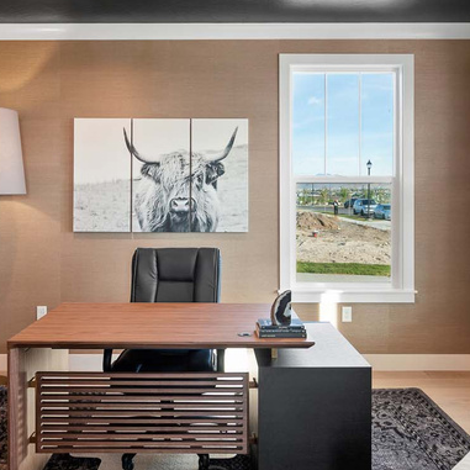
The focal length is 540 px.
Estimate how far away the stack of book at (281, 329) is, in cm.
231.2
